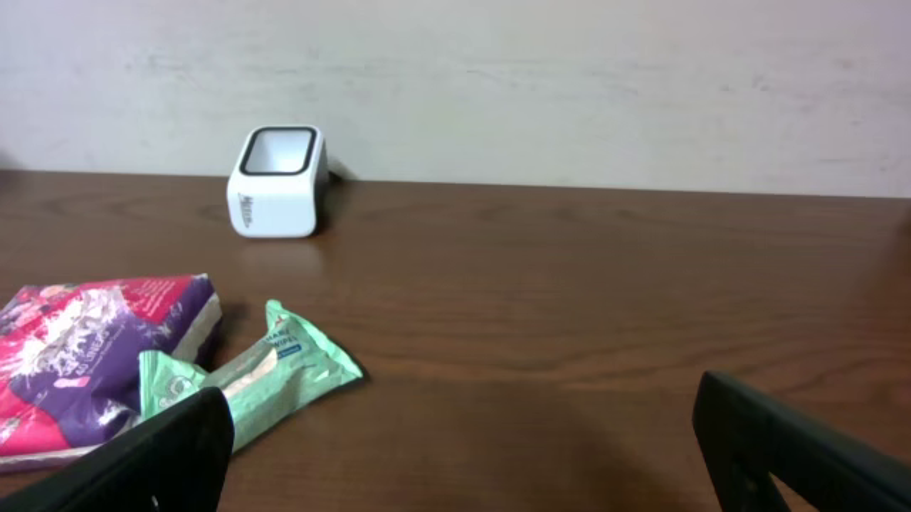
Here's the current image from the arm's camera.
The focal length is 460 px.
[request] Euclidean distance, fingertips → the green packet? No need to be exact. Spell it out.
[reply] twenty-one centimetres
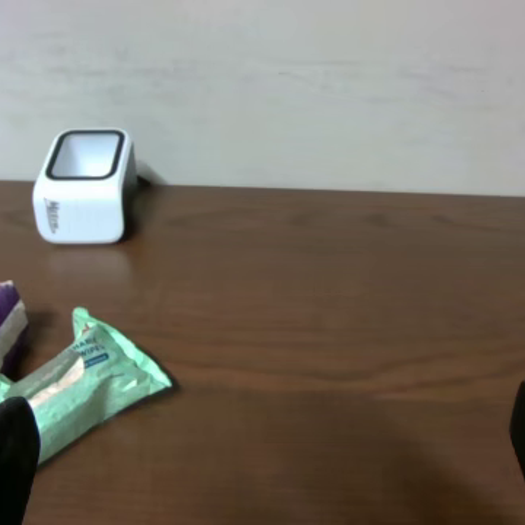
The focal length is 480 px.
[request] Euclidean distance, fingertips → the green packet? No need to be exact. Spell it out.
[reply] twenty-one centimetres
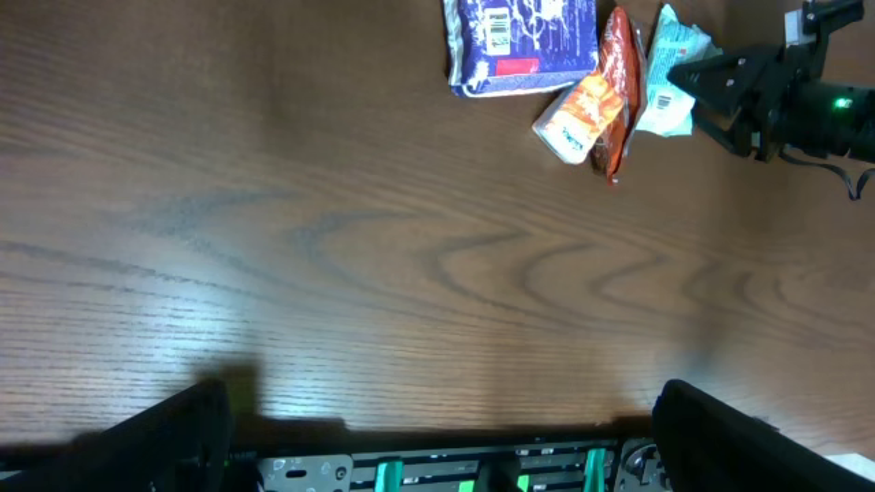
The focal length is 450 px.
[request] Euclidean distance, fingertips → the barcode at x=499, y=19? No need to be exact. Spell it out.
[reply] thirty-two centimetres
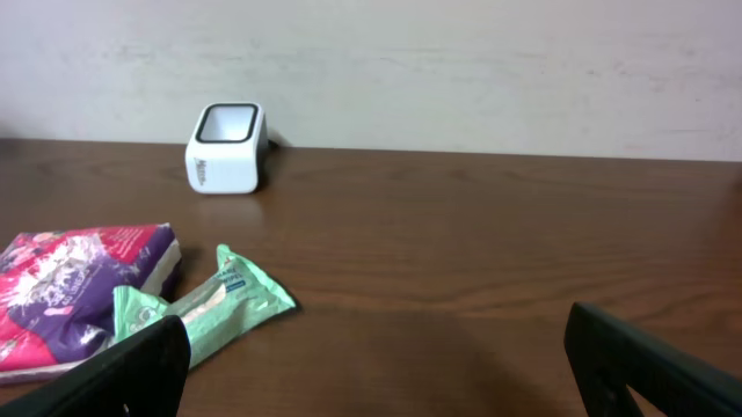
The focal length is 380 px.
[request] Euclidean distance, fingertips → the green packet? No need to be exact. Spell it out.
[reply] twenty-one centimetres
